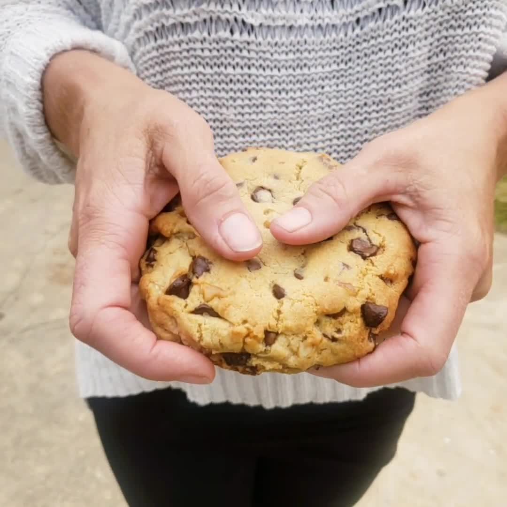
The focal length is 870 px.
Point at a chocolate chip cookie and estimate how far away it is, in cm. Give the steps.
Position in the image: (280, 278)
Opposite edges: (140, 286), (411, 268)
Size in the image = sqrt((411 - 140)^2 + (286 - 268)^2) = 272 px
Actual size: about 12.3 cm
Depth = focal length * actual size / size in the image = 870 * 12.3 / 272 = 39.3 cm
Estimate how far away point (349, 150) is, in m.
0.454
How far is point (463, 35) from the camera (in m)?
0.425
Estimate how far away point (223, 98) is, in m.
0.441
